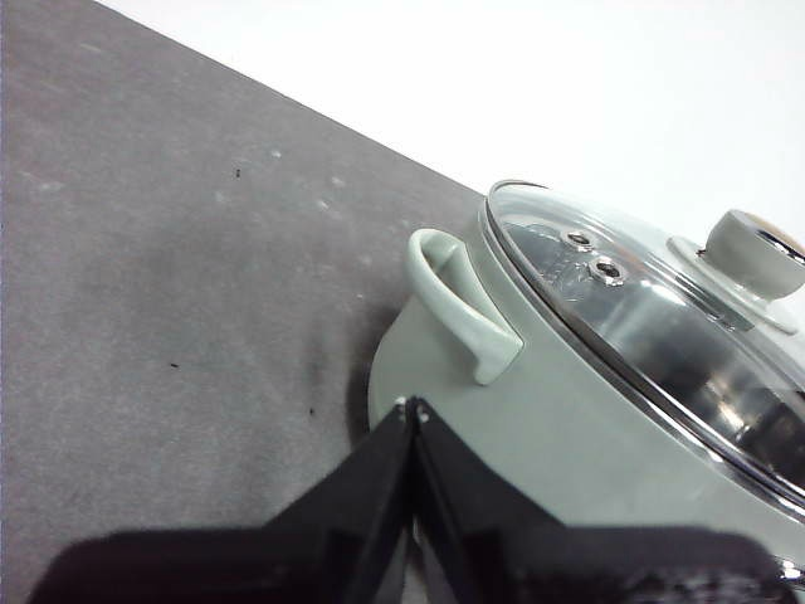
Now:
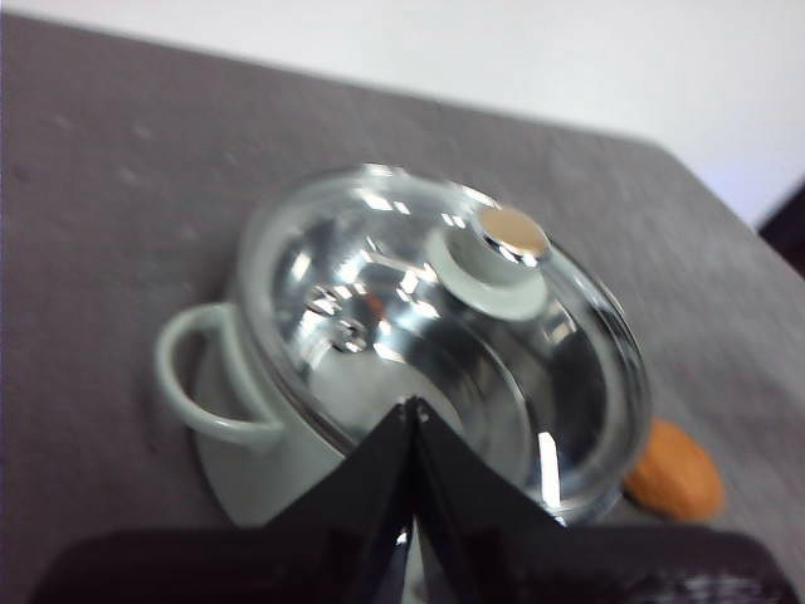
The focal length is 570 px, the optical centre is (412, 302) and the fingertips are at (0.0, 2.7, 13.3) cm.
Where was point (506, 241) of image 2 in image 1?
[777, 237]
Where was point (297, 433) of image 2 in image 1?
[544, 349]
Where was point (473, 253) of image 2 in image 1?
[735, 246]
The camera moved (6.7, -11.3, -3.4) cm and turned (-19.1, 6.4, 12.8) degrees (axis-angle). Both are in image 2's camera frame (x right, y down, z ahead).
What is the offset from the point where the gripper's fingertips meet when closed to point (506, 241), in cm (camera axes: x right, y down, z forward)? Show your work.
In image 1: (777, 237)
Lens distortion: small
With the camera's turn undone = (777, 237) rotated by (19.1, -6.4, -12.8) degrees = (685, -39)
Shift in y = -39 − 241 = -280 px
Pixels from centre = -39 − 302 = -341 px
Depth = (focal length × move down − pixels from centre × move ahead) / shift = (570 × (-11.3) − (-341) × (-3.4)) / (-280) = (-6441 − 1159.4) / (-280) = -7600.4 / (-280) = 27.1 cm
Right of the camera = (x − centre x) × depth / focal length = (506 − 412) × 27.1 / 570 = 4.5 cm
Down from the camera = (y − centre y) × depth / focal length = (241 − 302) × 27.1 / 570 = -2.9 cm
From the fingertips = (right, down, depth) − fingertips = (4.5, -2.9, 27.1) − (0.0, 2.7, 13.3) = (4.5, -5.6, 13.8) cm
Between the fingers? no
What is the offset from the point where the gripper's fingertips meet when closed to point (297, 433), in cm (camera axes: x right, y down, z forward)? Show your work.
In image 1: (544, 349)
Lens distortion: small
With the camera's turn undone = (544, 349) rotated by (19.1, -6.4, -12.8) degrees = (467, 134)
Shift in y = 134 − 433 = -299 px
Pixels from centre = 134 − 302 = -168 px
Depth = (focal length × move down − pixels from centre × move ahead) / shift = (570 × (-11.3) − (-168) × (-3.4)) / (-299) = (-6441 − 571.2) / (-299) = -7012.2 / (-299) = 23.5 cm
Right of the camera = (x − centre x) × depth / focal length = (297 − 412) × 23.5 / 570 = -4.7 cm
Down from the camera = (y − centre y) × depth / focal length = (433 − 302) × 23.5 / 570 = 5.4 cm
From the fingertips = (right, down, depth) − fingertips = (-4.7, 5.4, 23.5) − (0.0, 2.7, 13.3) = (-4.7, 2.7, 10.2) cm
Between the fingers? no
